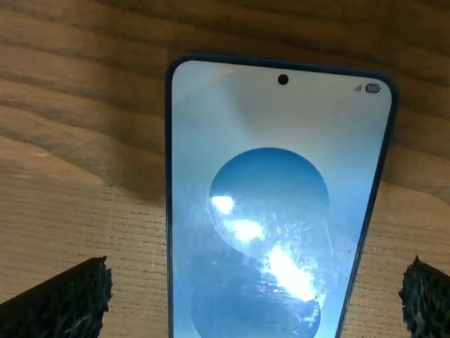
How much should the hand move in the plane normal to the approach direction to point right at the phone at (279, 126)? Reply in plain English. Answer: The sideways and vertical offset from the gripper's axis to the phone is 0.8 centimeters to the right and 4.0 centimeters up.
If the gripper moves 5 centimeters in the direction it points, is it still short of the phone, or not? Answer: nope
